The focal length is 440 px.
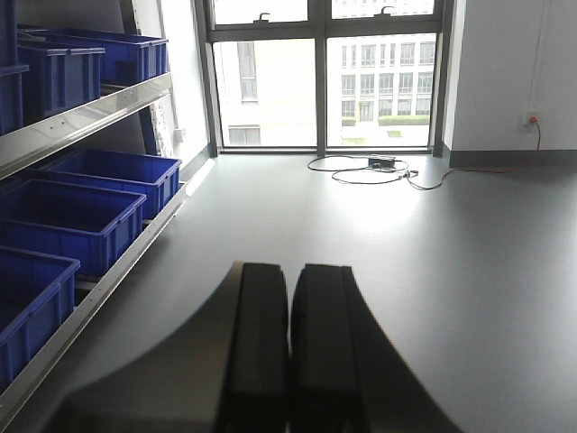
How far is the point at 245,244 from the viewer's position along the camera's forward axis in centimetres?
209.0

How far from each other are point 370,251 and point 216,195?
1.058 metres

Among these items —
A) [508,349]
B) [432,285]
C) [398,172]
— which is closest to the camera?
[508,349]

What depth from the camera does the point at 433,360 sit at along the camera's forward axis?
4.499 feet

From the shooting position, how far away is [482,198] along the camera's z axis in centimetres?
240.8

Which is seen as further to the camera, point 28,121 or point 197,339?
point 28,121

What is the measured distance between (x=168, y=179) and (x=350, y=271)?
202.9 centimetres

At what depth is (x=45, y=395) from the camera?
1315 millimetres

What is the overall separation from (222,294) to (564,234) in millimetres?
2315

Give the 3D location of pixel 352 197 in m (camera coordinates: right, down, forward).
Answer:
(0.420, -0.001, 2.510)

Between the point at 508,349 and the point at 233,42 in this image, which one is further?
the point at 233,42

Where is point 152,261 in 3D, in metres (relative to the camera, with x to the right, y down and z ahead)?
(-0.556, 0.285, 1.995)

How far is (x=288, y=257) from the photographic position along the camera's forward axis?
199.3 cm

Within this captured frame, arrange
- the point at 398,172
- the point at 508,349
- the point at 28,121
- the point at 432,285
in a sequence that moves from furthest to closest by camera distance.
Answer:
the point at 398,172 → the point at 432,285 → the point at 508,349 → the point at 28,121

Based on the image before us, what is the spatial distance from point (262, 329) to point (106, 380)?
0.100 ft

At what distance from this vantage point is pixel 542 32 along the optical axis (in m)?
2.440

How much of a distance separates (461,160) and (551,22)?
87.3 cm

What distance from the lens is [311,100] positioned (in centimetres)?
318.2

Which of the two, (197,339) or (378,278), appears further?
(378,278)

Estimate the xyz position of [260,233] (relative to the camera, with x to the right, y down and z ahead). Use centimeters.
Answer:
(-8.6, 17.7, 218.8)

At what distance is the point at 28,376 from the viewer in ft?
3.841

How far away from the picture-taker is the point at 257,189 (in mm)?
2720

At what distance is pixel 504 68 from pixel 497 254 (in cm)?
126.5
